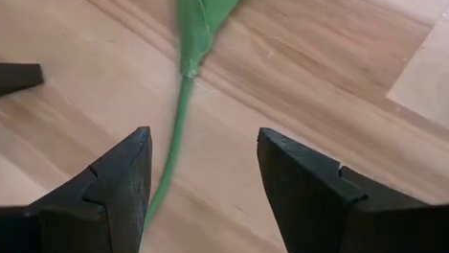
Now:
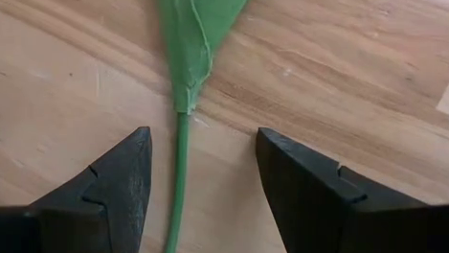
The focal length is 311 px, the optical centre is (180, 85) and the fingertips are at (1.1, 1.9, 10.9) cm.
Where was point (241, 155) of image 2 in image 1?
[230, 114]
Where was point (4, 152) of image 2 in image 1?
[59, 92]
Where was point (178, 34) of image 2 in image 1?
[188, 17]
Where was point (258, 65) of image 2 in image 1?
[248, 47]
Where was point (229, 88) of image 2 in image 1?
[224, 62]
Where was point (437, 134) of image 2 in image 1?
[383, 117]
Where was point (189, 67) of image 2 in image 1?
[193, 43]
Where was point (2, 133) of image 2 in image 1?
[59, 78]
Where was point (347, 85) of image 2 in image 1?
[317, 70]
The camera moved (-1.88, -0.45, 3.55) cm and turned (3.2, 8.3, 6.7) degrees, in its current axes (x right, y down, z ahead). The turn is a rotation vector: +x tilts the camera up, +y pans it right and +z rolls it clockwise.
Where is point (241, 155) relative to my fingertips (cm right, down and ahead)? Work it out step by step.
Same point in image 1: (230, 114)
Lens distortion: small
Without the rotation = (230, 114) rotated by (-3.2, -8.3, -6.7) degrees = (189, 128)
Disparity in x = 189 − 241 = -52 px
Pixels from centre = 189 − 180 = 9 px
Depth = (focal length × move right − pixels from centre × move ahead) / disparity = (311 × (-1.88) − 9 × 3.55) / (-52) = (-584.68 − 31.95) / (-52) = -616.63 / (-52) = 11.9 cm
Right of the camera = (x − centre x) × depth / focal length = (241 − 180) × 11.9 / 311 = 2.3 cm
Down from the camera = (y − centre y) × depth / focal length = (155 − 85) × 11.9 / 311 = 2.7 cm
From the fingertips = (right, down, depth) − fingertips = (2.3, 2.7, 11.9) − (1.1, 1.9, 10.9) = (1.2, 0.8, 1.0) cm
Between the fingers? maybe
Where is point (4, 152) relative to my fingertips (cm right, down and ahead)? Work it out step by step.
Same point in image 1: (59, 92)
Lens distortion: small
Without the rotation = (59, 92) rotated by (-3.2, -8.3, -6.7) degrees = (6, 128)
Disparity in y = 128 − 152 = -24 px
Pixels from centre = 128 − 85 = 43 px
Depth = (focal length × move down − pixels from centre × move ahead) / disparity = (311 × (-0.45) − 43 × 3.55) / (-24) = (-139.95 − 152.65) / (-24) = -292.6 / (-24) = 12.2 cm
Right of the camera = (x − centre x) × depth / focal length = (4 − 180) × 12.2 / 311 = -6.9 cm
Down from the camera = (y − centre y) × depth / focal length = (152 − 85) × 12.2 / 311 = 2.6 cm
From the fingertips = (right, down, depth) − fingertips = (-6.9, 2.6, 12.2) − (1.1, 1.9, 10.9) = (-8.0, 0.7, 1.3) cm
Between the fingers? no
